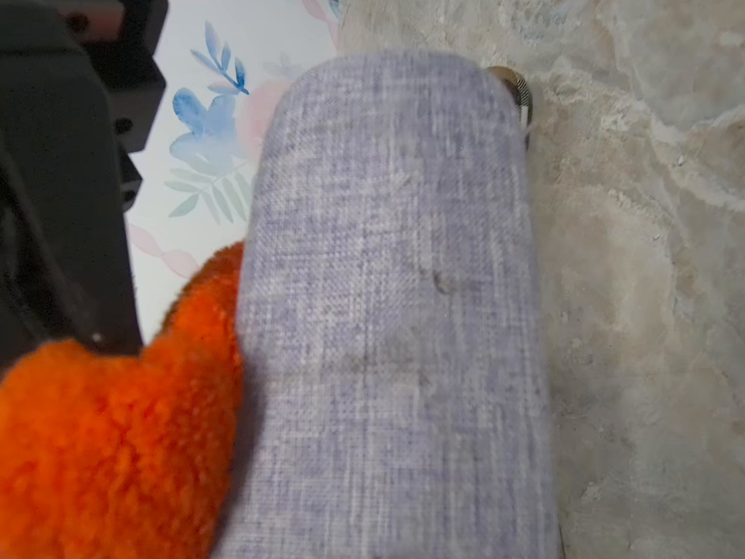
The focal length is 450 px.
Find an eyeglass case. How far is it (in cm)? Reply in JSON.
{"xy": [396, 311], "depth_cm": 7.8}
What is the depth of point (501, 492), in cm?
7.1
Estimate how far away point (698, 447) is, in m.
0.19
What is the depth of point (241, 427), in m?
0.08
